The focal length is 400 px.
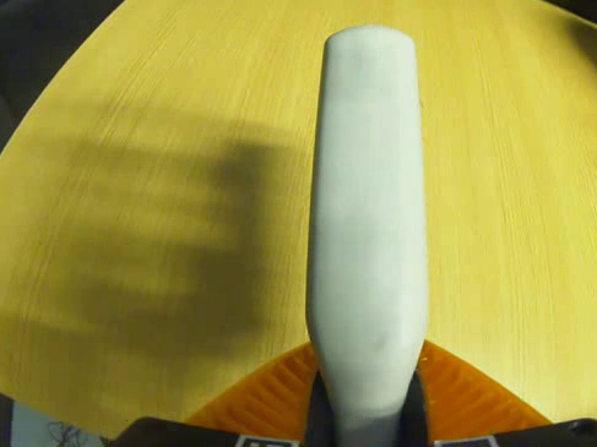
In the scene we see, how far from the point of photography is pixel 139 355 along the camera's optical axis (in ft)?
0.724

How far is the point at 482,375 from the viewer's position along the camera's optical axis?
0.369ft

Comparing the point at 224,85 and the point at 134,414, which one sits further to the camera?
the point at 224,85

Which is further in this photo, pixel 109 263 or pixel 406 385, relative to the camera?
pixel 109 263

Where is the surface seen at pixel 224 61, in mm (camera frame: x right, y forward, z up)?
(-76, 342, 171)

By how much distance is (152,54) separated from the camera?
13.19 inches

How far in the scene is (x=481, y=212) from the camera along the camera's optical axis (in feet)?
0.996

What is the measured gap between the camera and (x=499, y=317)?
10.35 inches

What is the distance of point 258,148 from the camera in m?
0.303

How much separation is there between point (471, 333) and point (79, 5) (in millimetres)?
731

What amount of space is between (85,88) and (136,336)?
246 mm

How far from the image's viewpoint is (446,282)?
0.274 metres

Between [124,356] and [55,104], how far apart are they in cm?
24.7

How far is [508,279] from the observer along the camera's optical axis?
278mm

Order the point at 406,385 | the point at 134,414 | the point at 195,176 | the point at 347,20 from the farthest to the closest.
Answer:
1. the point at 347,20
2. the point at 195,176
3. the point at 134,414
4. the point at 406,385

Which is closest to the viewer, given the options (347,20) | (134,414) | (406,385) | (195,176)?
(406,385)

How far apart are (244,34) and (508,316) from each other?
0.391m

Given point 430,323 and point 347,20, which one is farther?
point 347,20

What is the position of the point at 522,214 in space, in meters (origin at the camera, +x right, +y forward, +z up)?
(0.197, 0.307, 0.003)

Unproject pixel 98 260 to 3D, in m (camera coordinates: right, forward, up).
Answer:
(-0.137, 0.243, -0.033)

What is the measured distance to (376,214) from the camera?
4.47 inches

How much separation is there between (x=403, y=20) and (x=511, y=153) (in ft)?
0.798

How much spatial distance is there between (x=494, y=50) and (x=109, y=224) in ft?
1.614
